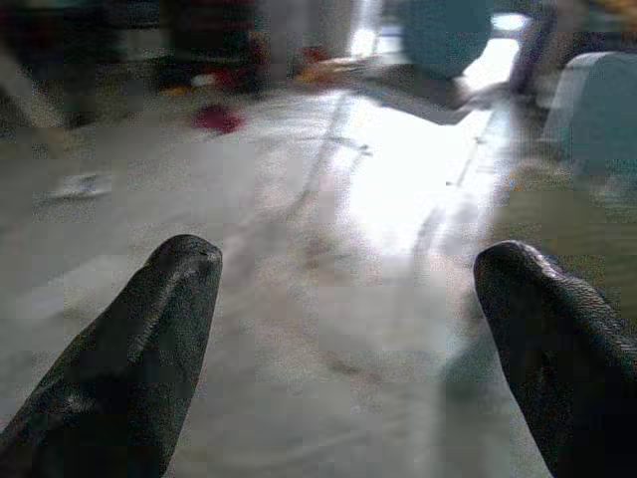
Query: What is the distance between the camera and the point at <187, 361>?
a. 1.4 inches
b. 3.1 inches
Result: b
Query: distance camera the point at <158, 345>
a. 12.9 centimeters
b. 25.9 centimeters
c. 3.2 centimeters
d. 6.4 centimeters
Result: d
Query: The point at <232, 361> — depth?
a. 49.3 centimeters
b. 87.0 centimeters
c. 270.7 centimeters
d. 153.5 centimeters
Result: b
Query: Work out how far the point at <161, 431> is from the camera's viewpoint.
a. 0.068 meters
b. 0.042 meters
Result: a
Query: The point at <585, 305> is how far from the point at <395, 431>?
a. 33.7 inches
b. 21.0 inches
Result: a
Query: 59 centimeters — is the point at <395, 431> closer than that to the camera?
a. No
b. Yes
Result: a
